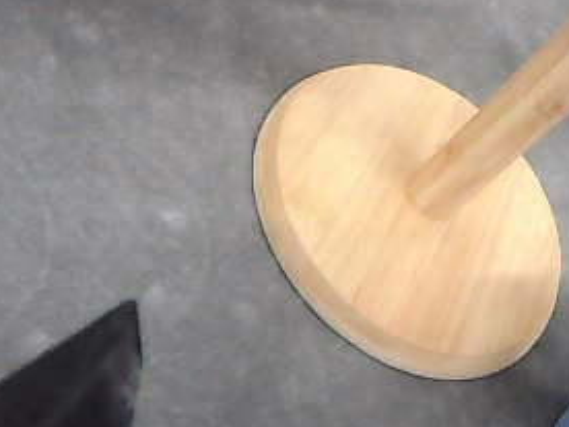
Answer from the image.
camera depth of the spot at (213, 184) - 15.0 inches.
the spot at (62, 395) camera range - 4.2 inches.
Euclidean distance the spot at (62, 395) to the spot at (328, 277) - 10.3 inches.
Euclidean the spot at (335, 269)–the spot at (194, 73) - 4.3 inches.
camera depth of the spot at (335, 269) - 14.4 inches.
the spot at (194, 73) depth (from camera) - 16.0 inches.
